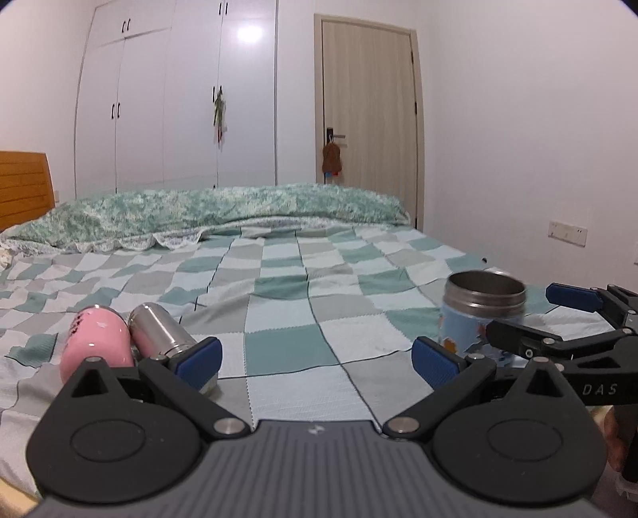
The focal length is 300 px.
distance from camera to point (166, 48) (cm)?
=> 164.7 cm
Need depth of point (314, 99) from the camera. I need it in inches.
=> 79.5 in
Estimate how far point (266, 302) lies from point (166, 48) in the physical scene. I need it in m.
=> 2.375 m
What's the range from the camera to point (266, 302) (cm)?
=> 48.0 cm
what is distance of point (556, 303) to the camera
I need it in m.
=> 0.201 m
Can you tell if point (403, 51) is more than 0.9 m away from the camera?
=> yep
